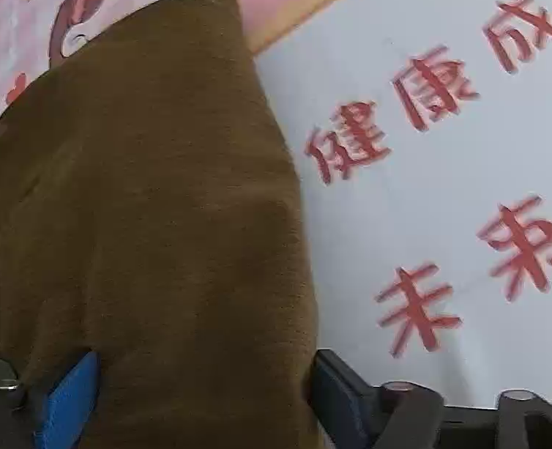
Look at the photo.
Operator: camera to the spot at pixel [349, 24] distance pls
Robot: 0.205 m.
Operator: Say the depth of the spot at pixel [3, 44].
Robot: 0.391 m.
Operator: How far into the scene is the spot at pixel [510, 5], counting from the camera?
Robot: 0.169 m.
Operator: Compute the depth of the spot at pixel [285, 258] in camera coordinates.
Robot: 0.136 m.
Operator: Along the viewing direction, how far away is the spot at pixel [203, 131]?
Robot: 0.157 m.
